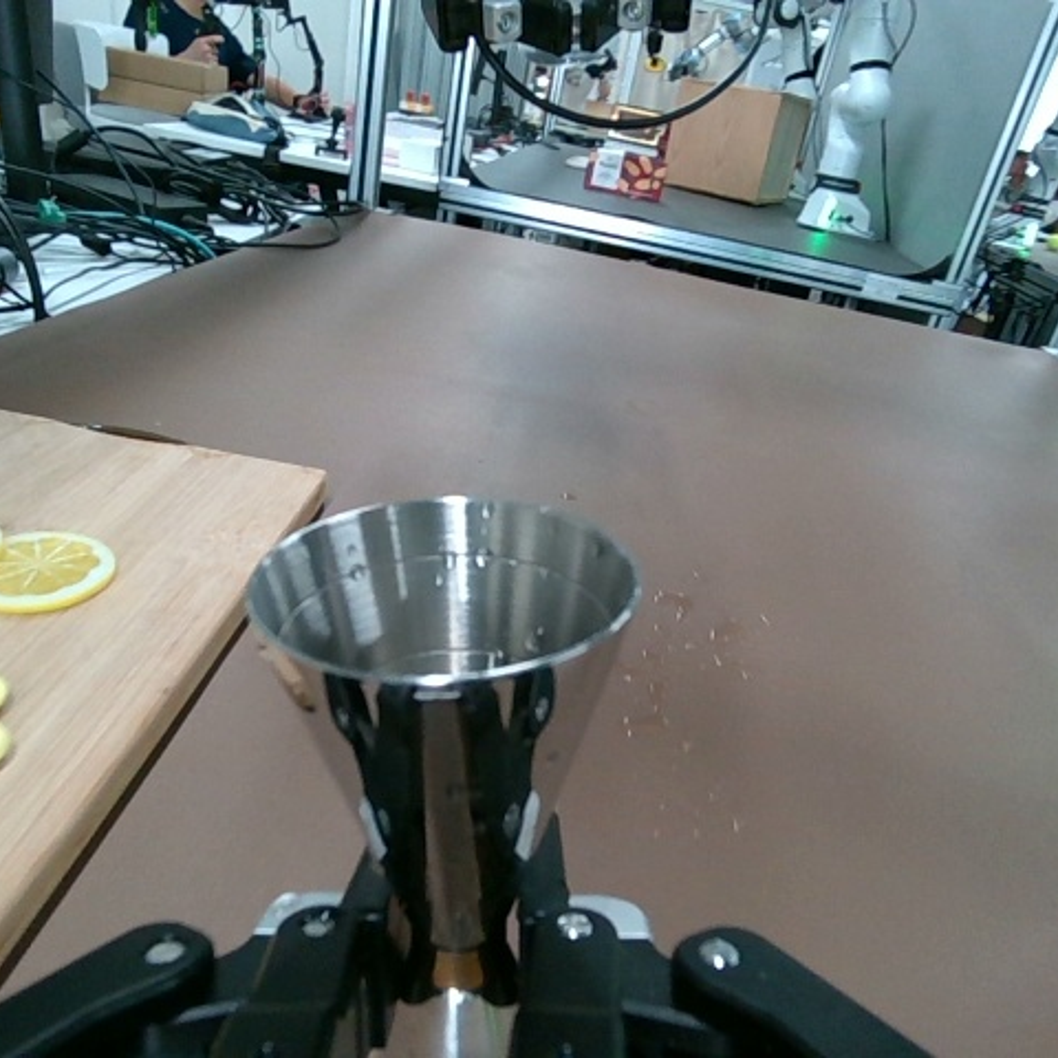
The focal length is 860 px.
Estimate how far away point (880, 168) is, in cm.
256.9
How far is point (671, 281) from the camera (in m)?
1.344
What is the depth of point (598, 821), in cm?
31.7
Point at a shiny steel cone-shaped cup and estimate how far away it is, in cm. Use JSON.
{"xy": [441, 633], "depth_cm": 12.7}
